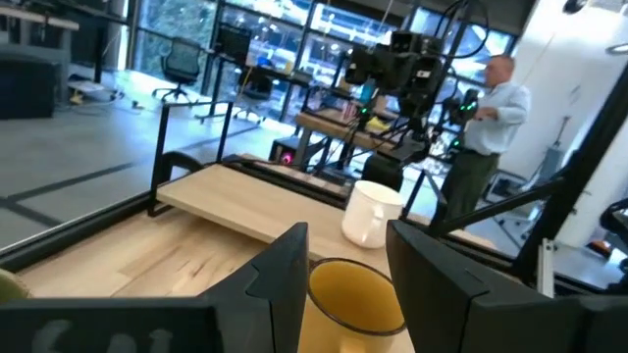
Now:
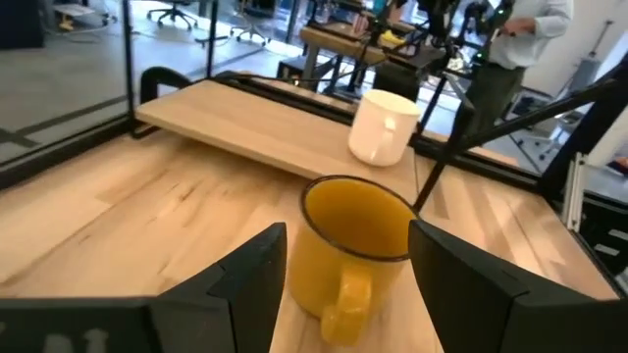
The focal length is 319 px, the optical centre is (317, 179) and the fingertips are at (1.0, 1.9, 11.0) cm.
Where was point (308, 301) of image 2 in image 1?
out of view
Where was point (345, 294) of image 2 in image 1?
out of view
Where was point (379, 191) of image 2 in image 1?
[371, 274]
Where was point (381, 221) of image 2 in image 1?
[372, 300]
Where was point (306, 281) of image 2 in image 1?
[311, 351]
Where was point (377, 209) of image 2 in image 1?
[369, 289]
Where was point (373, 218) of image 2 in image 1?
[366, 297]
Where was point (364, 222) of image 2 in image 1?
[358, 300]
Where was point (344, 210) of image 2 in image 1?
[341, 289]
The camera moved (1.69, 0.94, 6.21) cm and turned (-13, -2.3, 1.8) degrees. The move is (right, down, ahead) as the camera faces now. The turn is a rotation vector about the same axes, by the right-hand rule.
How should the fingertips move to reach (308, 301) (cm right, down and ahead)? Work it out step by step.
Same point in image 1: out of view, so can't triangulate
Depth ~ 27.5 cm
Right of the camera = (x - centre x) * depth / focal length = (308 - 317) * 27.5 / 319 = -0.8 cm
Down from the camera = (y - centre y) * depth / focal length = (301 - 179) * 27.5 / 319 = 10.5 cm
From the fingertips = (right, down, depth) - fingertips = (-0.8, 10.5, 27.5) - (1.0, 1.9, 11.0) = (-1.8, 8.6, 16.5) cm
Is that point where the fingertips would close? no
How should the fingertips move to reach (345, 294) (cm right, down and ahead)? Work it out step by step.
Same point in image 1: out of view, so can't triangulate
Depth ~ 22.2 cm
Right of the camera = (x - centre x) * depth / focal length = (345 - 317) * 22.2 / 319 = 1.9 cm
Down from the camera = (y - centre y) * depth / focal length = (294 - 179) * 22.2 / 319 = 8.0 cm
From the fingertips = (right, down, depth) - fingertips = (1.9, 8.0, 22.2) - (1.0, 1.9, 11.0) = (0.9, 6.1, 11.2) cm
Is that point where the fingertips would close? no
